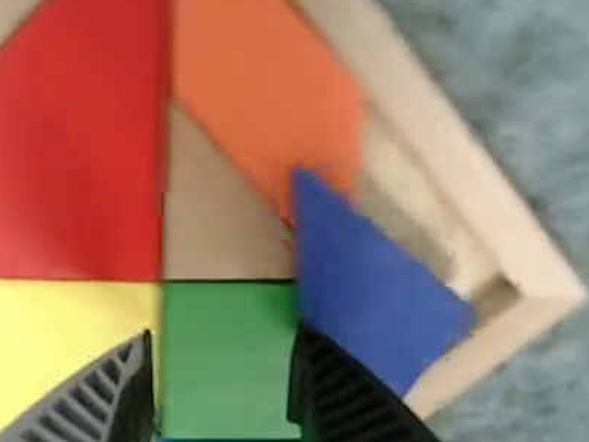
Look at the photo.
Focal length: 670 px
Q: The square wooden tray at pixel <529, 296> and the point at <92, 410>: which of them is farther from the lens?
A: the square wooden tray at pixel <529, 296>
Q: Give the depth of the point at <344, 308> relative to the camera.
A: 11.9 cm
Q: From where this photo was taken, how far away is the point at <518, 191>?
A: 11.6 cm
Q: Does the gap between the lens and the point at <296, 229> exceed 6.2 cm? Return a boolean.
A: true
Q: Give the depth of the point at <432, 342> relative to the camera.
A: 12.3 cm
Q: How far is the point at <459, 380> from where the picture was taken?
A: 12.9 cm
